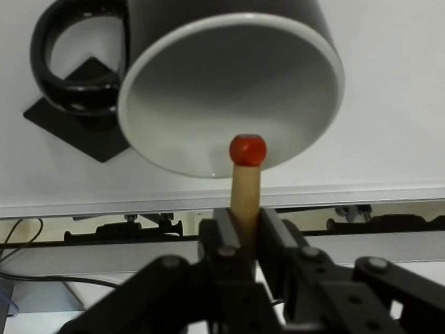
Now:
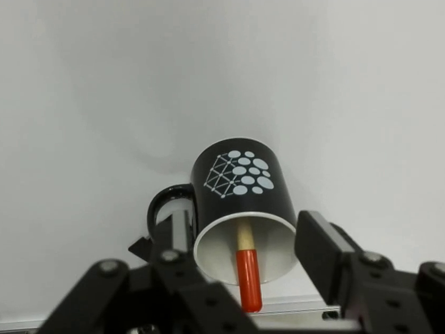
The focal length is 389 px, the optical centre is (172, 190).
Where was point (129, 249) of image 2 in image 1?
[25, 115]
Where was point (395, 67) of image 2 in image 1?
out of view
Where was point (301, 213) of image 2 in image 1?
moved
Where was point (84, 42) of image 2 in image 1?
out of view
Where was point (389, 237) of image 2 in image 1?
[408, 116]
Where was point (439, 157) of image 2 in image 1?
out of view
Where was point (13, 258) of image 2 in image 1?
out of view
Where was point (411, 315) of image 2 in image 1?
on the gripper
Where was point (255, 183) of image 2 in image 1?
out of view
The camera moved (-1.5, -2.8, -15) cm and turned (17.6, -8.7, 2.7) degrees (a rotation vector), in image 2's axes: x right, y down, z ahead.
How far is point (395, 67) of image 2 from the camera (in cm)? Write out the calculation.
In image 1: out of view, so can't triangulate
Depth ≈ 29.9 cm
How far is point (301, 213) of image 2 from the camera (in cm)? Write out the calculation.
In image 1: it moved, so can't triangulate
Depth ≈ 17.0 cm
